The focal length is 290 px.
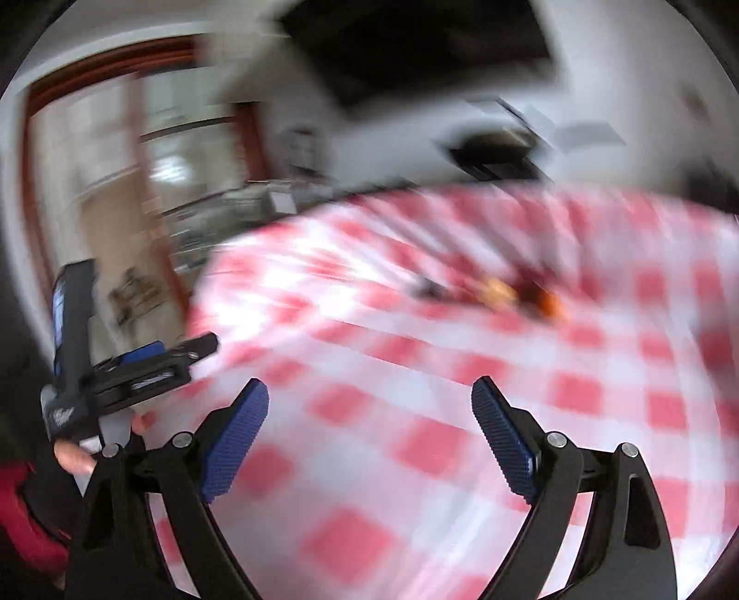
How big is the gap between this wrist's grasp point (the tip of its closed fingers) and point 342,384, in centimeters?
22.6

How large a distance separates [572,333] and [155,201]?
73.53 inches

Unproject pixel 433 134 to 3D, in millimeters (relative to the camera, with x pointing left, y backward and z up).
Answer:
(-239, -935, 663)

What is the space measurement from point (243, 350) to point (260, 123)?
1.669 metres

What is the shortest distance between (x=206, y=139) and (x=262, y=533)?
1970mm

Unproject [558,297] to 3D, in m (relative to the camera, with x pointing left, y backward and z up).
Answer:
(-0.298, -0.383, 0.014)

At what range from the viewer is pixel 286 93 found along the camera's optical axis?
1.212 metres

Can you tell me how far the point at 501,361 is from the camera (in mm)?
319

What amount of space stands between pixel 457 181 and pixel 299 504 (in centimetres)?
109.0

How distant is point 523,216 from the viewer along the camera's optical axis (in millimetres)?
374

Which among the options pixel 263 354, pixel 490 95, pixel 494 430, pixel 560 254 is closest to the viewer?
pixel 494 430

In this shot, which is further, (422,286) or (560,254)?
(422,286)

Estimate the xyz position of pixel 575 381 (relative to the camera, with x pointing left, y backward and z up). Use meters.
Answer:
(-0.230, -0.252, -0.085)

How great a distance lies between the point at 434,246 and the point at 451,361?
0.236 m

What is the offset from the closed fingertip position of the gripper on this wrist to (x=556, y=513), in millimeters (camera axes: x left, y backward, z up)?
(-42, 87, -12)

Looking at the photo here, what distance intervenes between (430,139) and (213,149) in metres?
1.357

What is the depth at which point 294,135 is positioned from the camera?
117.1cm

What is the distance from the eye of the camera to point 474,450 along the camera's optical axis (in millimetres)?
219

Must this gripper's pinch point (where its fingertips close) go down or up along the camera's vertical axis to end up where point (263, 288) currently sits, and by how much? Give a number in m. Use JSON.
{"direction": "up", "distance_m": 0.067}

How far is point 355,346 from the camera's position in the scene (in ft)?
1.366

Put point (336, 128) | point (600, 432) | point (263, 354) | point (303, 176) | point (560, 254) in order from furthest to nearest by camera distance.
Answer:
point (303, 176), point (336, 128), point (263, 354), point (560, 254), point (600, 432)

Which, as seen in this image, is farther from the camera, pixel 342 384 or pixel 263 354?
pixel 263 354

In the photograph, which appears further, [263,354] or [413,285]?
[413,285]

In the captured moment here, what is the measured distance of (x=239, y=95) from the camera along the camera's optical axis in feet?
4.042

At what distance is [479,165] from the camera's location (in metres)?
0.623

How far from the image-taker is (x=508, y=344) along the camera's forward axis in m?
0.344

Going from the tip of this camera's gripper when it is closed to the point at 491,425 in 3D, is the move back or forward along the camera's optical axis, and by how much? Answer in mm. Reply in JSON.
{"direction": "back", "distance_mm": 40}
